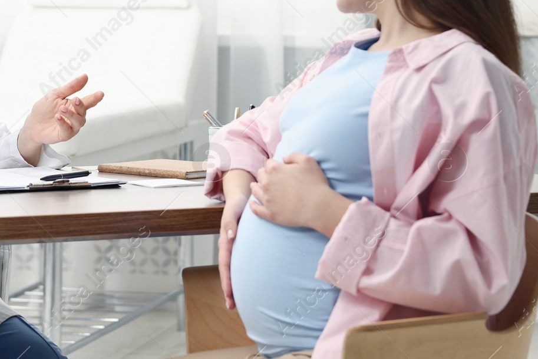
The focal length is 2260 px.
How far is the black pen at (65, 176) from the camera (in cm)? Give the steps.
Edges: (40, 177), (90, 174)
Real size across the line of sight ≈ 8.4 cm
Size in pixels = √((90 - 40)² + (177 - 174)²) = 50 px
Distance from the camera = focal length · real size / size in pixels = 2260 · 8.4 / 50 = 379.7 cm
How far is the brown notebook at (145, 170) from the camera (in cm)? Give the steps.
Edges: (99, 165), (206, 170)
Real size across the line of sight ≈ 18.9 cm
Size in pixels = √((206 - 99)² + (170 - 165)²) = 107 px
Distance from the camera = focal length · real size / size in pixels = 2260 · 18.9 / 107 = 399.2 cm
